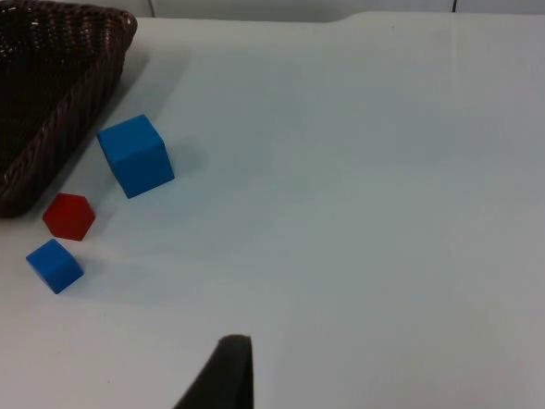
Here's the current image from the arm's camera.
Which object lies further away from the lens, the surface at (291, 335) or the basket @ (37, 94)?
the basket @ (37, 94)
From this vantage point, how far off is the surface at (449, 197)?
~20.5 inches
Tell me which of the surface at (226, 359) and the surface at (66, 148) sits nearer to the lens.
the surface at (226, 359)
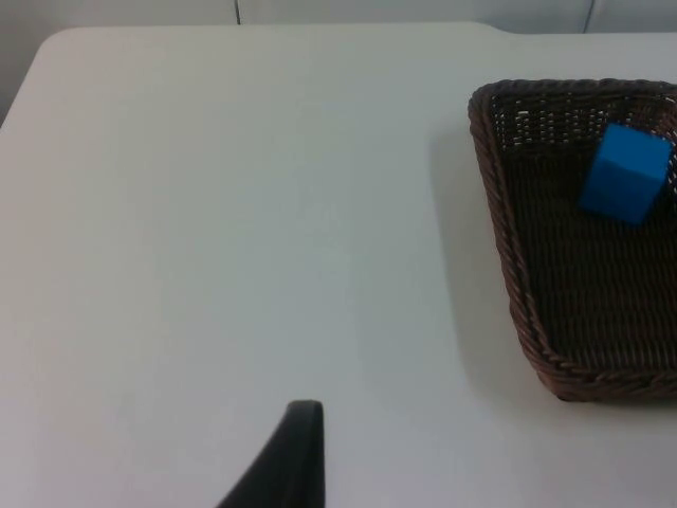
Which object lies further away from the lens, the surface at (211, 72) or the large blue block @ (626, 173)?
the surface at (211, 72)
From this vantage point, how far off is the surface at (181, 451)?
~16.3 inches
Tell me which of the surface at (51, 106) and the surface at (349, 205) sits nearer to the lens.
the surface at (349, 205)
